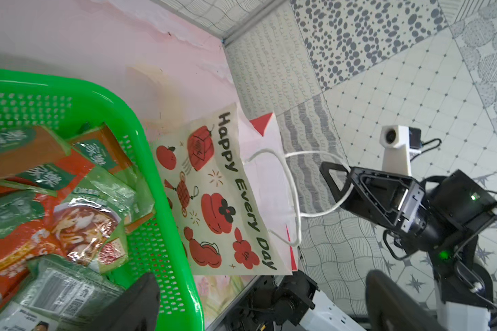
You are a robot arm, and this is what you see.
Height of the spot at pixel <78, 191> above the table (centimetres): 7
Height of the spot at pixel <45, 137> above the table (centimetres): 12
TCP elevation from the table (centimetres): 32
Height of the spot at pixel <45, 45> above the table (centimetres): 0
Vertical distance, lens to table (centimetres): 39
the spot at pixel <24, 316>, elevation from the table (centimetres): 6
